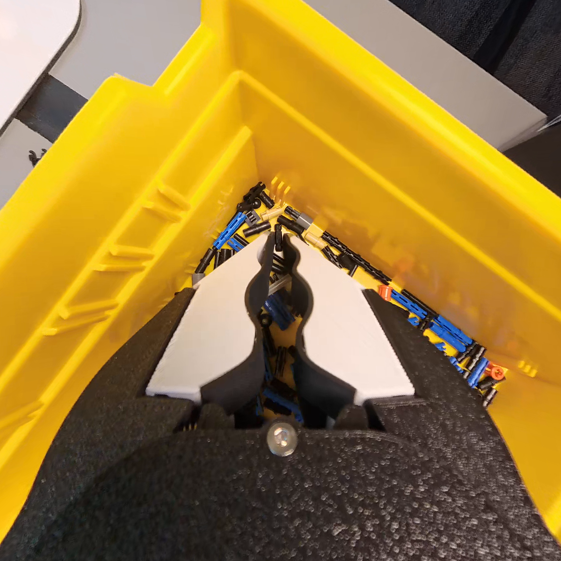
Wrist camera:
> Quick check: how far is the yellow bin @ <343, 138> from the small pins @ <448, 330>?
5.2 inches
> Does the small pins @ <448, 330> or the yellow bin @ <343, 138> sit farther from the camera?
the small pins
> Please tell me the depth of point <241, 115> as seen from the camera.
3.7 inches
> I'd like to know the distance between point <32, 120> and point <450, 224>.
8.5 inches
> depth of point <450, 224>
3.1 inches
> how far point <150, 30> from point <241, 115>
4.5 inches
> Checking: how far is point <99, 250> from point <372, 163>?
3.3 inches
